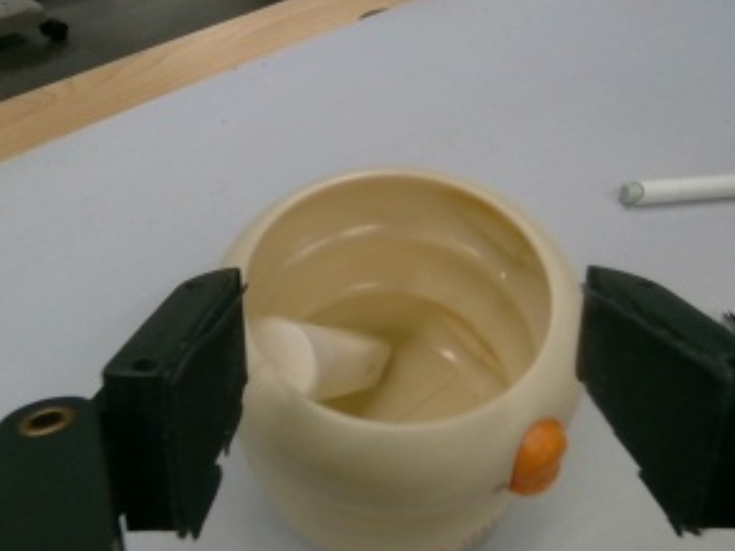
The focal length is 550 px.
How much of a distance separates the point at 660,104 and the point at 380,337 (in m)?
0.261

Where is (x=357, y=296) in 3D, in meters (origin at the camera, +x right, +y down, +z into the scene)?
(-0.004, 0.008, 0.204)

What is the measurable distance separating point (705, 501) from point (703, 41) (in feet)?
1.414

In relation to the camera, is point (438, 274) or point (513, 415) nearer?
point (513, 415)

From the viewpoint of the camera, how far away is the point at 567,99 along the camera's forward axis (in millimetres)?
353

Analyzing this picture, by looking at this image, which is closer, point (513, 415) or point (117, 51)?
point (513, 415)

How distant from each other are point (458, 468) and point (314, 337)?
68mm

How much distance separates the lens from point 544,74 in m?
0.369

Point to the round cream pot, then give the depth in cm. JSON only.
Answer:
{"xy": [402, 360], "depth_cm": 23.2}

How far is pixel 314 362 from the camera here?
16.6 cm

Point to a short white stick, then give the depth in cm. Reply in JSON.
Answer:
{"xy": [319, 352], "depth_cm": 17.2}

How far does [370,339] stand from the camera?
8.34 inches

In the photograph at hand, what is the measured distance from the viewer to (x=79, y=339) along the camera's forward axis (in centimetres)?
24.3

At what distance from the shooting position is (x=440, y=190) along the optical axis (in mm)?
166

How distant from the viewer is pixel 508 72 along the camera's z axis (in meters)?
0.371

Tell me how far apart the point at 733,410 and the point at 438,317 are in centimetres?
14.7

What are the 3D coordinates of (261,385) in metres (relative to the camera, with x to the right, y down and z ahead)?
(-0.024, 0.025, 0.124)

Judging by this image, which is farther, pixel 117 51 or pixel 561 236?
pixel 117 51

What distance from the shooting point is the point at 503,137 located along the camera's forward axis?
12.95 inches
